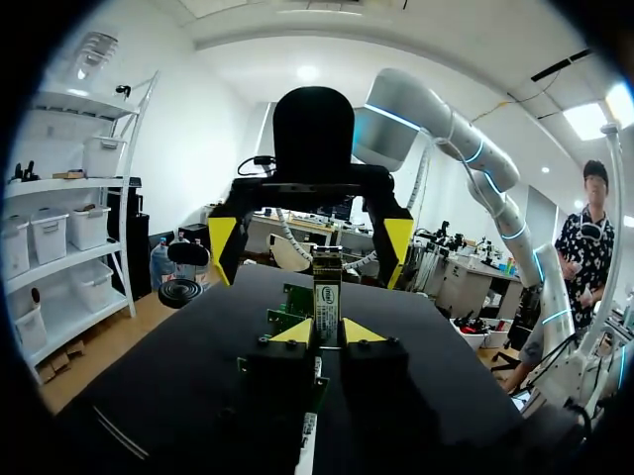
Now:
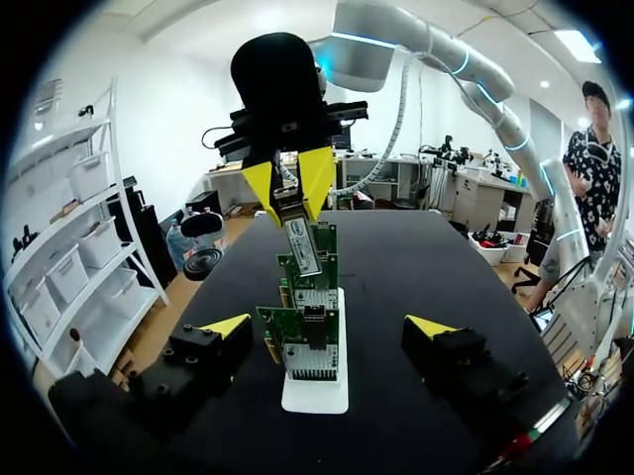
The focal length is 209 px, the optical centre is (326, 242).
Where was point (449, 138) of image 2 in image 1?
[446, 223]
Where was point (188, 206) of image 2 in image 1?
[180, 231]
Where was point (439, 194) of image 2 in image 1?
[426, 278]
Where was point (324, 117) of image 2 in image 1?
[351, 181]
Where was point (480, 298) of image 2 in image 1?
[461, 381]
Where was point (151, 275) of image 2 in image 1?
[125, 282]
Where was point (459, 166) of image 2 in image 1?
[451, 252]
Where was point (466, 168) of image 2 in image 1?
[457, 255]
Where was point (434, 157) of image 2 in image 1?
[428, 242]
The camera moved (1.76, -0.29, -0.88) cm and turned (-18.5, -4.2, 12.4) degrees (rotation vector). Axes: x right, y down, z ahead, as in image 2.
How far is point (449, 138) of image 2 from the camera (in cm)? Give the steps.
Same point in image 1: (446, 223)
Lens distortion: too large to triangulate
Depth ≈ 180.9 cm
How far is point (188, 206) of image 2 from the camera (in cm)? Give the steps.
Same point in image 1: (180, 231)
Lens distortion: too large to triangulate
Depth ≈ 198.0 cm
